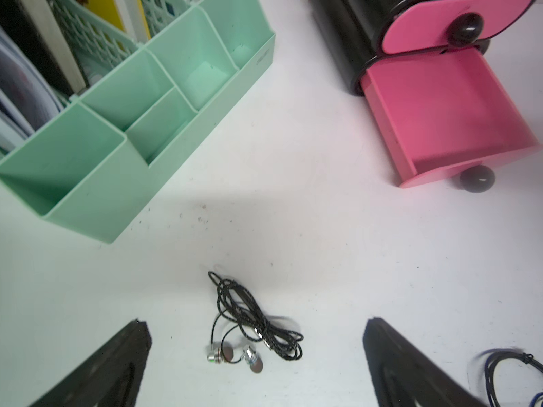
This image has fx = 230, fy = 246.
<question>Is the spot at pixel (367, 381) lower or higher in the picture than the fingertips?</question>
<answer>Lower</answer>
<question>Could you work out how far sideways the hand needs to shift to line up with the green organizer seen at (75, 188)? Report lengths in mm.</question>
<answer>Left 137 millimeters</answer>
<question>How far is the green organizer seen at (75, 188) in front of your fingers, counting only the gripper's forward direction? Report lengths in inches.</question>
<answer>3.7 inches</answer>
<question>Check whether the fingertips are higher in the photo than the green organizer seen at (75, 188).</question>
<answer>No</answer>
